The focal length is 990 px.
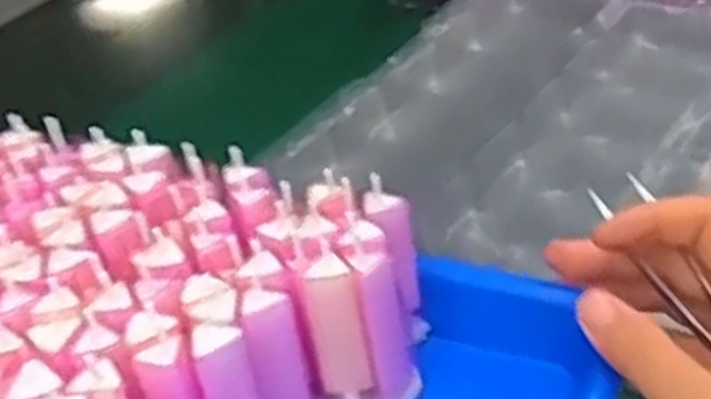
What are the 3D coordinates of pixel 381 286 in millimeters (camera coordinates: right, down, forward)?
(9, 29, 337)

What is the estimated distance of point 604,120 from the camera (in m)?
0.597

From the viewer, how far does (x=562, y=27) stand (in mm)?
681

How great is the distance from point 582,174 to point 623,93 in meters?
0.067

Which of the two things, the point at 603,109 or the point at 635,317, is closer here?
the point at 635,317

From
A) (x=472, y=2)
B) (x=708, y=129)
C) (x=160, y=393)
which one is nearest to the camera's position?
(x=160, y=393)

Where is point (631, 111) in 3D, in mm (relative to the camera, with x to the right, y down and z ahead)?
(168, -54, 591)

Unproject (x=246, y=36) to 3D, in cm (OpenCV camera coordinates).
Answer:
(-17.3, -26.5, 165.5)

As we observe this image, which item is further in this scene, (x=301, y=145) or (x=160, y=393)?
(x=301, y=145)

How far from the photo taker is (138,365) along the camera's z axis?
0.313 metres

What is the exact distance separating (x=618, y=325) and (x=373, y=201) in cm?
9.8

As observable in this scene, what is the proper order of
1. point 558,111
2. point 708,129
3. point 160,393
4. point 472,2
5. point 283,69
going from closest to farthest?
point 160,393 → point 708,129 → point 558,111 → point 472,2 → point 283,69

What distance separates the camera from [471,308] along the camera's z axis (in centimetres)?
38.0

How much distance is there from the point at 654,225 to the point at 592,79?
0.304 metres

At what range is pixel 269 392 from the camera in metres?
0.335

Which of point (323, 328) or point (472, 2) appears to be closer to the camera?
point (323, 328)

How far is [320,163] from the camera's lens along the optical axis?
1.968 feet

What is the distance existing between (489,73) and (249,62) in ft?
3.473

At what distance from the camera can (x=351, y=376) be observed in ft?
1.144

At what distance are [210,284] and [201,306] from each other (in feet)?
0.036

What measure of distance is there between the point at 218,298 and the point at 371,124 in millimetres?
307

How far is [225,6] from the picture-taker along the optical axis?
2.229 m

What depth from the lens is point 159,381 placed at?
1.028 ft
